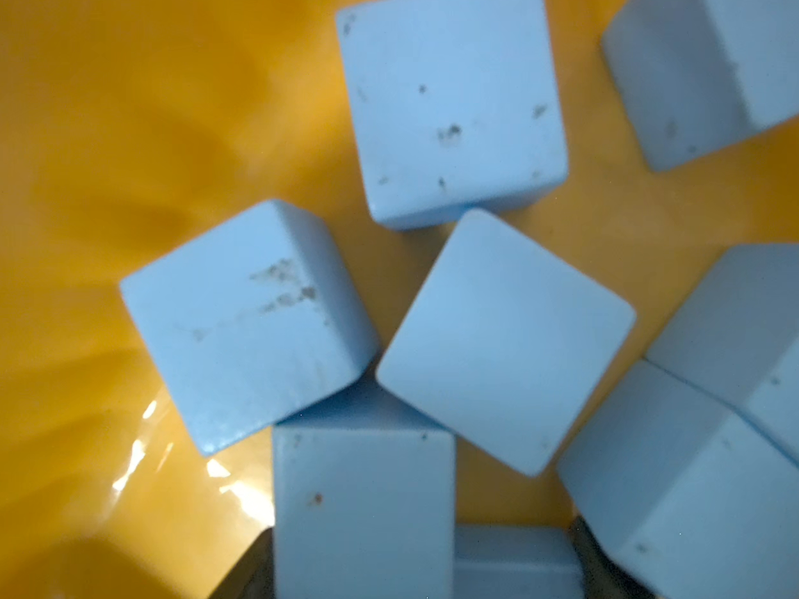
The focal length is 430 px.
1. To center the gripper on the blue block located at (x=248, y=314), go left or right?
left
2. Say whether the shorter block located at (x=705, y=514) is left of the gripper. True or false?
false
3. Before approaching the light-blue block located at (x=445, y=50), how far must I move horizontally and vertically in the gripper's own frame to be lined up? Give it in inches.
right 0.1 inches; up 3.5 inches
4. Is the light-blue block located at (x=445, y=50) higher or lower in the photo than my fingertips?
higher
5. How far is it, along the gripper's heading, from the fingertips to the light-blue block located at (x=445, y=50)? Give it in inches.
around 0.3 inches
